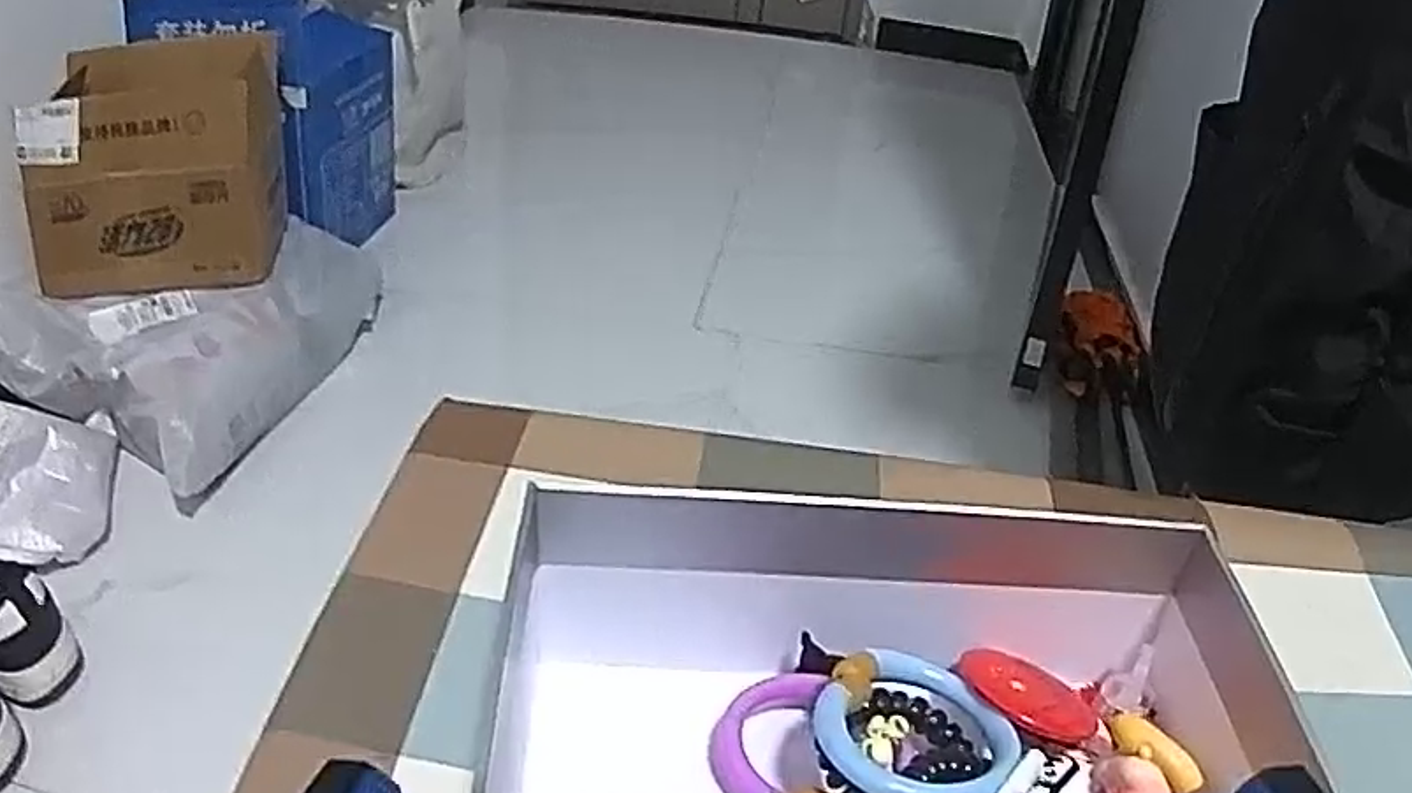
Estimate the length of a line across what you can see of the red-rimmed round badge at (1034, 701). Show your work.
Actual size ~ 4.0 cm
Edges: (962, 657), (1091, 736)
Apparent size = sqrt((1091 - 962)**2 + (736 - 657)**2) = 151 px
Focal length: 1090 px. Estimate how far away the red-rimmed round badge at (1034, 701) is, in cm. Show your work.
Depth = focal length * actual size / apparent size = 1090 * 4.0 / 151 = 28.9 cm
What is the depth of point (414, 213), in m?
1.42
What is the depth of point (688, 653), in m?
0.29
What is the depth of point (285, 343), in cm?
99.0
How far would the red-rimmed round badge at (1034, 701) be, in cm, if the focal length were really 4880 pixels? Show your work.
Depth = focal length * actual size / apparent size = 4880 * 4.0 / 151 = 129.3 cm
